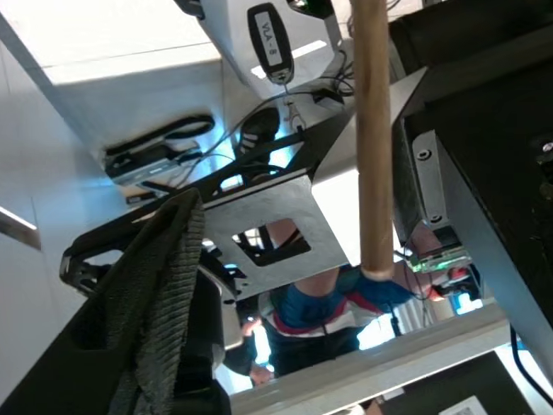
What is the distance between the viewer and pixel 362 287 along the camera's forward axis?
1.393m

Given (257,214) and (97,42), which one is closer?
(257,214)

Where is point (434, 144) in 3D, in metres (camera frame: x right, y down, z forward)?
(0.112, -0.044, 0.315)

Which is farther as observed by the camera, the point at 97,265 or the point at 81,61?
the point at 81,61

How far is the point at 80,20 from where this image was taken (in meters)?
0.894

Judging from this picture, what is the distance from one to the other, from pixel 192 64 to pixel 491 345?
870 mm

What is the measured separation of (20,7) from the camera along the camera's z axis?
0.838m

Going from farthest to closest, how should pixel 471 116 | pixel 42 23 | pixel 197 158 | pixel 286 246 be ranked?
pixel 197 158 → pixel 42 23 → pixel 286 246 → pixel 471 116

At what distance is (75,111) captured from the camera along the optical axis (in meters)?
1.104

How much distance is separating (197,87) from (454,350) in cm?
83.0

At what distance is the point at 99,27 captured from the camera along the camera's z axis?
917 mm

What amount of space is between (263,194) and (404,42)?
0.574ft

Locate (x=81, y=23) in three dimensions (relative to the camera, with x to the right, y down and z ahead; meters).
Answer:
(-0.349, -0.334, 0.898)

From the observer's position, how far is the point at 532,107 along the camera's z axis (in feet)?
0.935

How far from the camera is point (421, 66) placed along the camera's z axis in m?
0.364

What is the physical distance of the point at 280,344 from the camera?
4.650 feet

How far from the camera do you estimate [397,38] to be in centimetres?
38.2

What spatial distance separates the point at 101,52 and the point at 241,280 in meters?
0.729

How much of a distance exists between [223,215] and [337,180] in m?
0.092

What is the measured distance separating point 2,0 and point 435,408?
41.40 inches

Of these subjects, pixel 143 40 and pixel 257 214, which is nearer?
pixel 257 214

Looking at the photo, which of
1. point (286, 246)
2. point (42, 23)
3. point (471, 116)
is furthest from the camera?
point (42, 23)

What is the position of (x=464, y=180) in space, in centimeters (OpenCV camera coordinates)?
(12.0, -1.7, 28.1)
